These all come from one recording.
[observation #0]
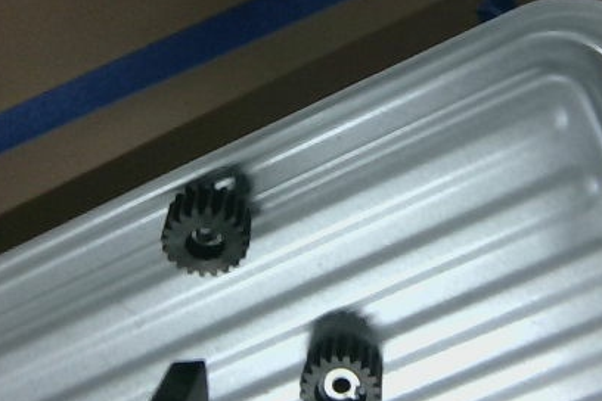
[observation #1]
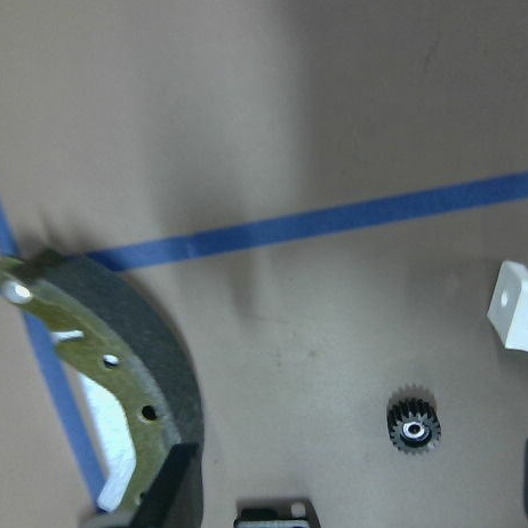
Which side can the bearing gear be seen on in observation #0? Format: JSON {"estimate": "left"}
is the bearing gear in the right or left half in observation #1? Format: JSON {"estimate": "right"}
